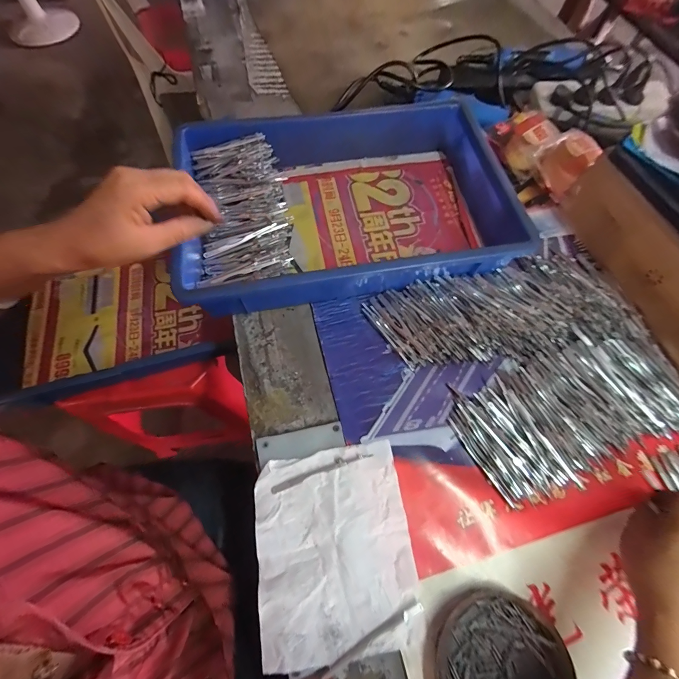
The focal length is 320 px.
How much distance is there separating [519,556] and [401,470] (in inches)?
5.47

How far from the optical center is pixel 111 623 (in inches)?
8.04

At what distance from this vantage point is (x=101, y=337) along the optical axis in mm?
591

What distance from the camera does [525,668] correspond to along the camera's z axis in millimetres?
284

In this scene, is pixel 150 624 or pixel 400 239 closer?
pixel 150 624

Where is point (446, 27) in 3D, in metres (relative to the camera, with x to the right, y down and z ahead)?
(0.242, -0.710, 0.732)

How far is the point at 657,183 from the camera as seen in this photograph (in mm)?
374

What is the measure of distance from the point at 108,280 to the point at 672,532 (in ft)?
2.882

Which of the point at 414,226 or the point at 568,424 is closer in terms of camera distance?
the point at 568,424

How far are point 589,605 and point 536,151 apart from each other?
56.6cm

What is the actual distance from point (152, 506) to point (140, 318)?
1.212 feet

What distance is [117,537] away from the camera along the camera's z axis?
24.4cm

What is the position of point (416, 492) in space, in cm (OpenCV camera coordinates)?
(8.2, 16.3, 34.2)

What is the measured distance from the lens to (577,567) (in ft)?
1.060

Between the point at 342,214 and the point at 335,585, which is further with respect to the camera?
the point at 342,214

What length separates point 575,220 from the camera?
478mm

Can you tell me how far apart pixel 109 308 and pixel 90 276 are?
0.095 meters

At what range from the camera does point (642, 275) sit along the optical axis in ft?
1.339

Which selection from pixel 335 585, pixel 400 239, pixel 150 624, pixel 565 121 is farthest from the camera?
pixel 565 121

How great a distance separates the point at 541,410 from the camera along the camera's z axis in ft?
1.182

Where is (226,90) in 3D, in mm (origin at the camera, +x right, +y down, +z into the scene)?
(-220, -487, 630)

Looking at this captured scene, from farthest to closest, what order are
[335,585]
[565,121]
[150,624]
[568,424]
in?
[565,121]
[568,424]
[335,585]
[150,624]

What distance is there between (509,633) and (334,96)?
0.833 meters
